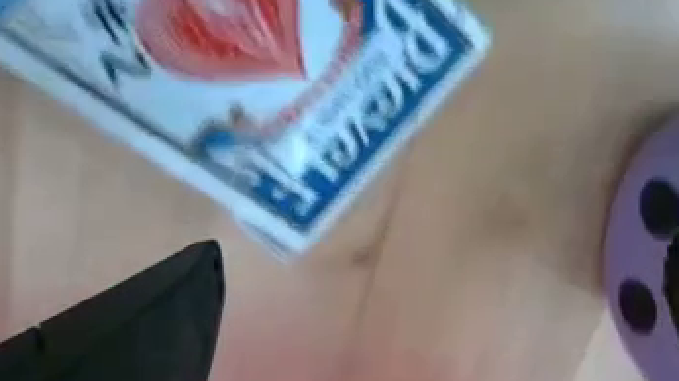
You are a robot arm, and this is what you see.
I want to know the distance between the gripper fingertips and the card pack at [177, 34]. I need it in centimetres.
6.9
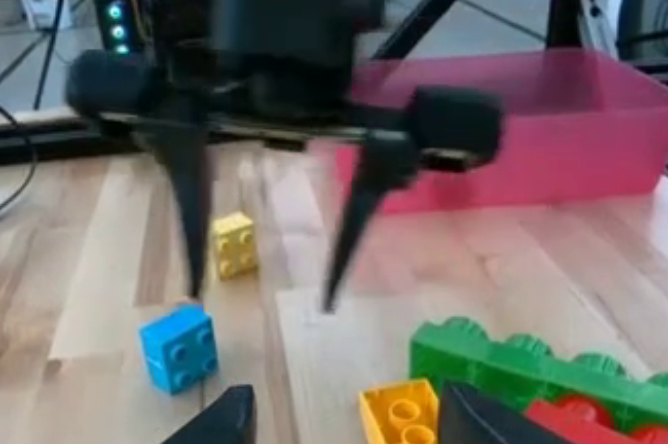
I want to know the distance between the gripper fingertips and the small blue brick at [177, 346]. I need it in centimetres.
22.7
